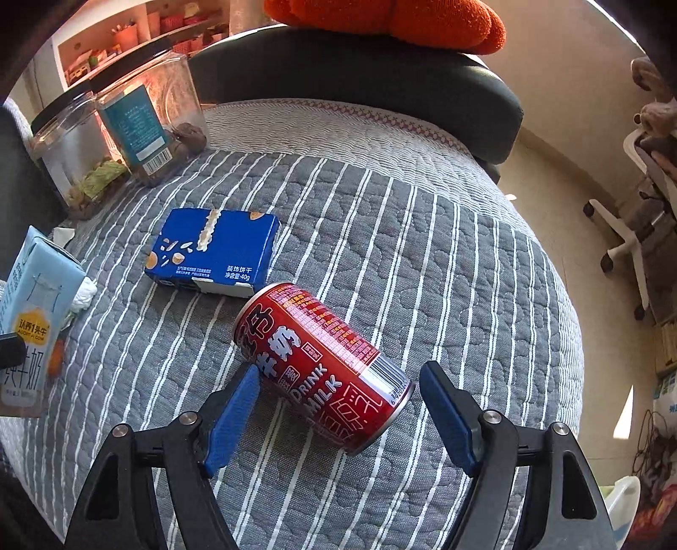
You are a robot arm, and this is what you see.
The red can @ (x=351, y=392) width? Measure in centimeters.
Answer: 4.3 centimeters
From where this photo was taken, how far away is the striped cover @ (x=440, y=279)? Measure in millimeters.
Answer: 183 millimeters
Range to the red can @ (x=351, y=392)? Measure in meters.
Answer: 0.101 meters
